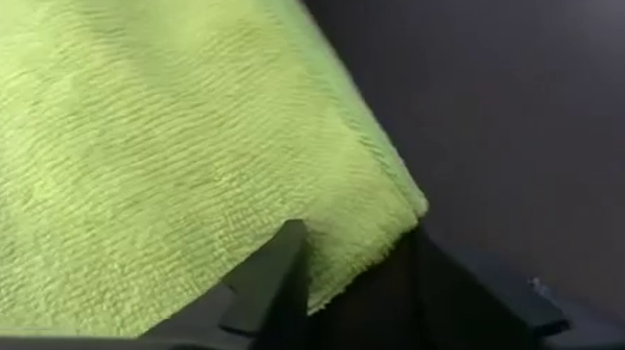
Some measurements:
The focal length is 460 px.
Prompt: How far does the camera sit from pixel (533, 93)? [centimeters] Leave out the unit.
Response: 12.0

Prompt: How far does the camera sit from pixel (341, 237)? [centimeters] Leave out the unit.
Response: 11.0

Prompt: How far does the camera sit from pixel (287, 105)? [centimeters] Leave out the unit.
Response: 12.1

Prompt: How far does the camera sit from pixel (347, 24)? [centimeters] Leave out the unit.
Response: 12.8

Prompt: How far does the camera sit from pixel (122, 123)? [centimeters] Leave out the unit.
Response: 12.1

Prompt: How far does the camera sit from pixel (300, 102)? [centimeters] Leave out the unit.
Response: 12.1

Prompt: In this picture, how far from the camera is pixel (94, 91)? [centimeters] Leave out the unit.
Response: 12.3

